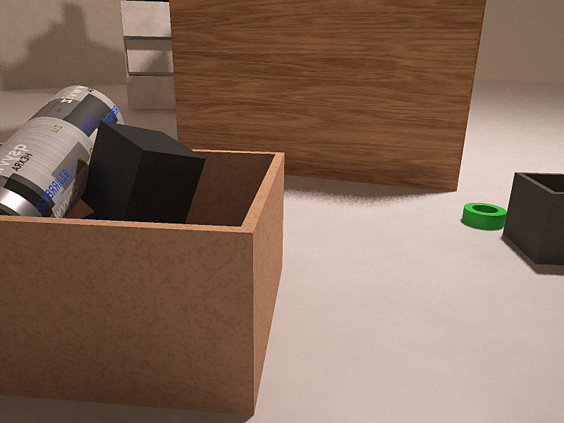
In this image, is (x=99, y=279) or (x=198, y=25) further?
(x=198, y=25)

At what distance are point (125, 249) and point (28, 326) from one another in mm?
84

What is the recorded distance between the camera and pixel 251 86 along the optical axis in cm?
77.6

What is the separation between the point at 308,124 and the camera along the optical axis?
76.6 centimetres

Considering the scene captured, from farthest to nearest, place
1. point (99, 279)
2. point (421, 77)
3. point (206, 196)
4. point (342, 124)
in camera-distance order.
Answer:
1. point (342, 124)
2. point (421, 77)
3. point (206, 196)
4. point (99, 279)

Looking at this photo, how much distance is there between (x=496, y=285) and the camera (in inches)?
16.92

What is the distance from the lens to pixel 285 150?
79.3 centimetres

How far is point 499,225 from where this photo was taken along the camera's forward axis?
0.570 metres

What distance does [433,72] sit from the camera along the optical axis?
680mm

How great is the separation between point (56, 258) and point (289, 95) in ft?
1.893

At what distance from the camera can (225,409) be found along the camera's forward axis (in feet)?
0.891

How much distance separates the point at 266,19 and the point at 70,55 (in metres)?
2.248

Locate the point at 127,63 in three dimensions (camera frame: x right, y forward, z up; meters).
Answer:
(-0.580, 1.676, 0.556)

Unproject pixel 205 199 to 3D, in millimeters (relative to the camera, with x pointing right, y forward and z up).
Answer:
(-74, 433, 12)

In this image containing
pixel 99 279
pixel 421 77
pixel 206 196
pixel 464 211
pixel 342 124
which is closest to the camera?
pixel 99 279

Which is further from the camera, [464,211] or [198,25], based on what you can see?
[198,25]

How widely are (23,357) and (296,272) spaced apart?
249 mm

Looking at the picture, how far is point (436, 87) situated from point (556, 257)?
32.4 cm

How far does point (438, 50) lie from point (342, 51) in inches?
5.76

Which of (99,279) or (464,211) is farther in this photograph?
(464,211)

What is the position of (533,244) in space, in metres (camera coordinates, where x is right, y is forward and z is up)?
(0.273, 0.483, -0.036)

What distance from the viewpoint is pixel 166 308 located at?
9.89 inches

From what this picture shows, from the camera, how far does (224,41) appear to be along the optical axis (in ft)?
2.511
